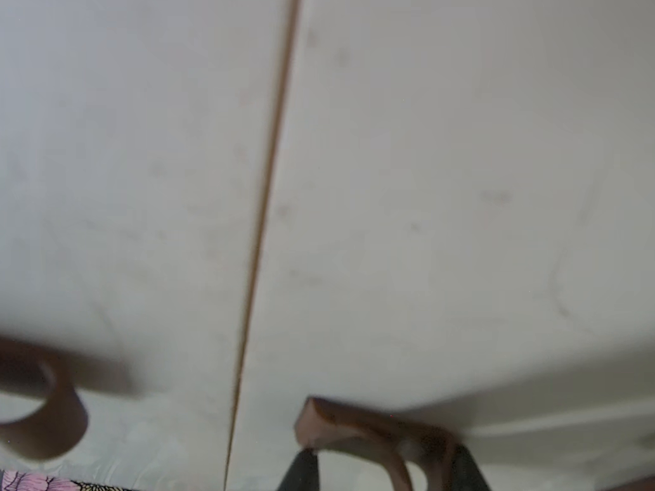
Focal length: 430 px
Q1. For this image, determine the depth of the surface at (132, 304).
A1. 3 inches

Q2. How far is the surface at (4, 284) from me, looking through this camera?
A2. 3 inches

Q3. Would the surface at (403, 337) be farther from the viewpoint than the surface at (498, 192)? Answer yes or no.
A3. Yes

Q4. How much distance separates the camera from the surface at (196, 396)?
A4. 4 inches

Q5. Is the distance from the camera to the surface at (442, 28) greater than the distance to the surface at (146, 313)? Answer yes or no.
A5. No

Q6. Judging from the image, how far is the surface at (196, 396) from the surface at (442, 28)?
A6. 4 inches

